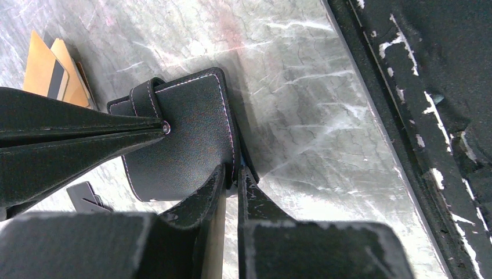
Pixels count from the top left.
To bring the tool in line with the black card holder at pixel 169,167, nudge it left.
The silver snap at pixel 166,127 sits 5.2cm from the gripper's fingertips.
